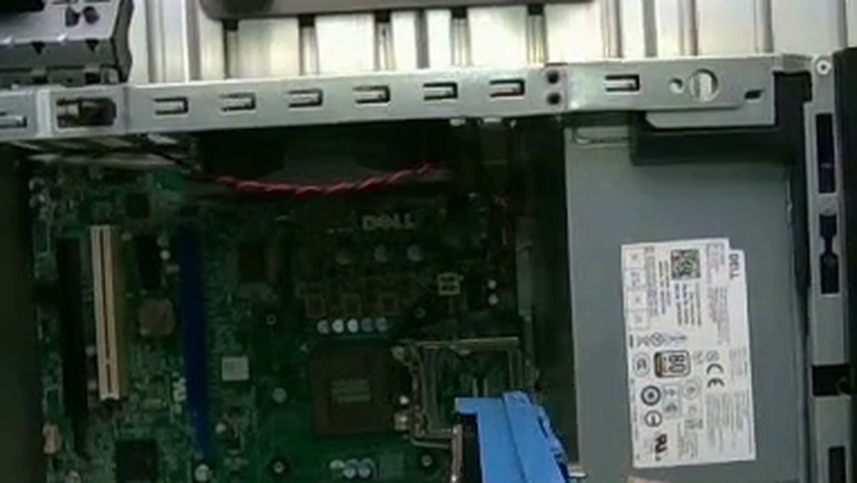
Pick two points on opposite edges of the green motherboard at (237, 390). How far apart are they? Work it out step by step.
Actual span ≈ 24.3 cm
Endpoints: (43, 399), (525, 377)
Span in pixels = sqrt((525 - 43)^2 + (399 - 377)^2) = 483 px
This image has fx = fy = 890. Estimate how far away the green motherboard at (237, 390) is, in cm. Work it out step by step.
Depth = focal length * actual span / span in pixels = 890 * 24.3 / 483 = 44.8 cm
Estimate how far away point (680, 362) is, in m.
0.305
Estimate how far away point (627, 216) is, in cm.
30.4
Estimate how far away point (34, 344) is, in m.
0.444
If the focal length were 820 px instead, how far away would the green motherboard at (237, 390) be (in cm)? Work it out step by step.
Depth = focal length * actual span / span in pixels = 820 * 24.3 / 483 = 41.3 cm
